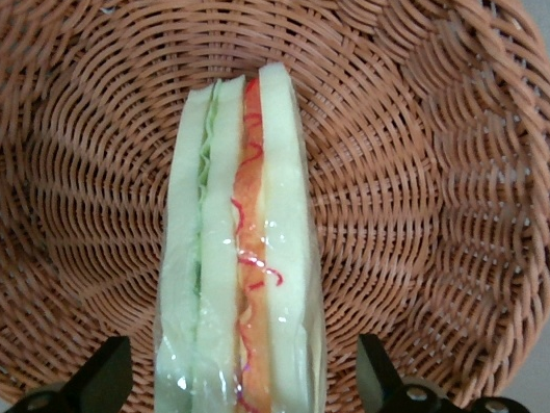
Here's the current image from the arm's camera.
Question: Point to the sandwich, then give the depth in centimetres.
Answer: (242, 276), 12.4 centimetres

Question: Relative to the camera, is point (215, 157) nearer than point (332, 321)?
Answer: Yep

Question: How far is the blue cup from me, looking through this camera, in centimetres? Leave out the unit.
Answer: No blue cup visible

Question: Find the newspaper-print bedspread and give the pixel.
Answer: Can't see any newspaper-print bedspread

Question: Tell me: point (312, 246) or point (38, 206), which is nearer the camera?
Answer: point (312, 246)

